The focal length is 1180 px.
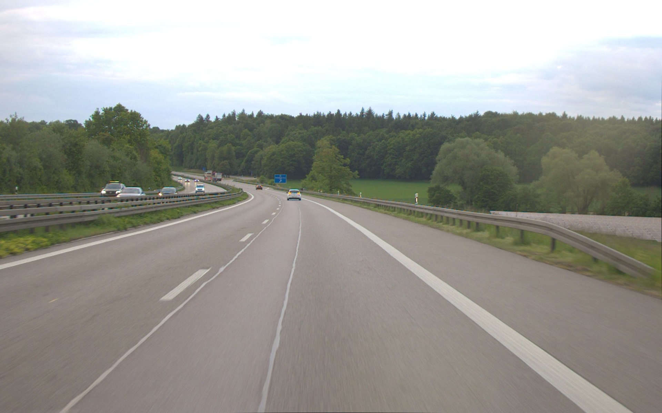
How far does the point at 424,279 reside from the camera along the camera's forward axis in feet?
64.1

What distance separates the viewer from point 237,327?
41.8 feet

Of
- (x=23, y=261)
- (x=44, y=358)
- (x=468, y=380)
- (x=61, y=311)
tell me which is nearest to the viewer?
(x=468, y=380)

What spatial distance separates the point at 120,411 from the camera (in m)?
7.98

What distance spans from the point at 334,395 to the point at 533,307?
22.6 ft

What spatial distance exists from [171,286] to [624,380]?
9.64 m

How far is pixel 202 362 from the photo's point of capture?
10.1 metres

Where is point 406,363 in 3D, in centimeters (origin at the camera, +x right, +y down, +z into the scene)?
(67, 139, 1018)

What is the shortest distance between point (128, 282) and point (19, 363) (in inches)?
331

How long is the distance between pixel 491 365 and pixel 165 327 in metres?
4.11

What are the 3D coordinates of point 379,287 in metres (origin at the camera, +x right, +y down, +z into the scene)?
(0.77, 1.29, 17.97)

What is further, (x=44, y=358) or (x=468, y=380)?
(x=44, y=358)

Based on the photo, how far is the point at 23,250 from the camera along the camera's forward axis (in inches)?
1054

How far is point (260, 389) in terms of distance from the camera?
884cm

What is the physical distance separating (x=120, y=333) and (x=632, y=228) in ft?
61.4

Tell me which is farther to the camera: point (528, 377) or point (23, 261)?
point (23, 261)

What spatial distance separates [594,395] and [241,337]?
14.3 ft

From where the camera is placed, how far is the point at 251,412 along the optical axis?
7931 millimetres

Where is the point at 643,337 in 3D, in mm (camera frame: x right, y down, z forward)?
(3226, 1372, 12091)

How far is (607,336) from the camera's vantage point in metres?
12.1

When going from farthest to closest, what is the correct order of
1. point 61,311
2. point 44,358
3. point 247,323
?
point 61,311, point 247,323, point 44,358

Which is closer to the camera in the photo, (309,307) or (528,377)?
(528,377)

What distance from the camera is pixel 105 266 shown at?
22139mm
